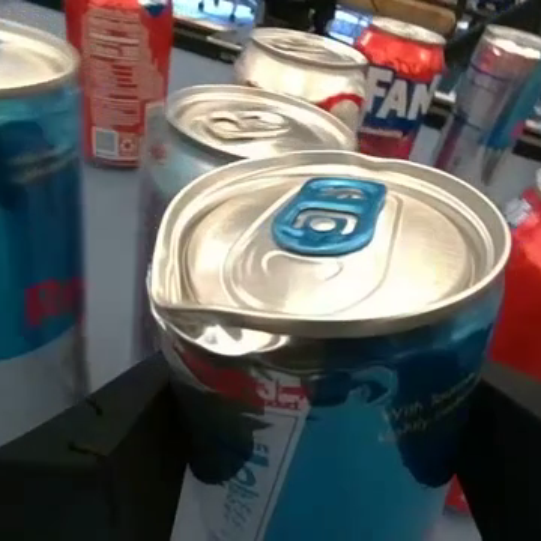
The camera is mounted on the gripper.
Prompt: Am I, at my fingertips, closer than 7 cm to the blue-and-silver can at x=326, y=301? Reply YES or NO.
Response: YES

